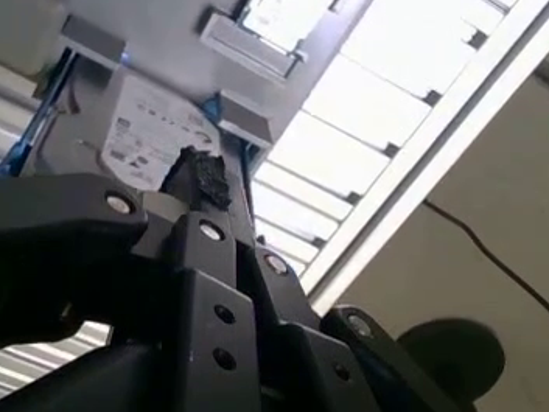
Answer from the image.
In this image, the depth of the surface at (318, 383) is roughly 8.8 cm.
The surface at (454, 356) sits 162.5 cm from the camera.
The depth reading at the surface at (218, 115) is 33.5 cm.
